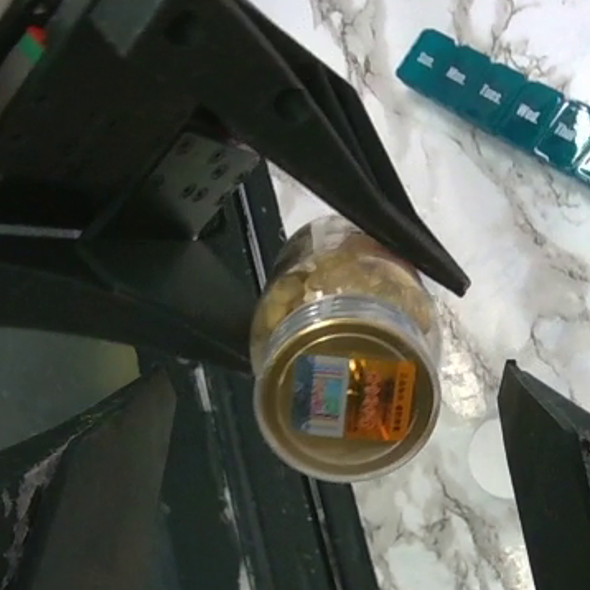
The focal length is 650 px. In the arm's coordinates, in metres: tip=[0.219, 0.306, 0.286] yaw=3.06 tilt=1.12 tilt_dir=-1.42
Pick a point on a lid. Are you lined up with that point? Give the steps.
Lid: at (315, 434)
Where the gripper would land, going straight down: (335, 383)
Error right in the image ≈ 0.002 m
Error up in the image ≈ -0.011 m
Image right, in the arm's axes = (cos(yaw), sin(yaw)) = (cos(3.06), sin(3.06)) = (-0.997, 0.082)
Image up, in the arm's axes = (-sin(yaw), cos(yaw)) = (-0.082, -0.997)
Move = error right × image right + error up × image up = 0.002 × (-0.997, 0.082) + (-0.011) × (-0.082, -0.997) = (-0.001, 0.011) m
Target = tip + move = (0.219, 0.306) + (-0.001, 0.011) = (0.218, 0.317) m
Distance to move = √((-0.001)² + 0.011²) = 0.011 m
Lined up (within 0.02 m)? 0.011 < 0.02, so yes
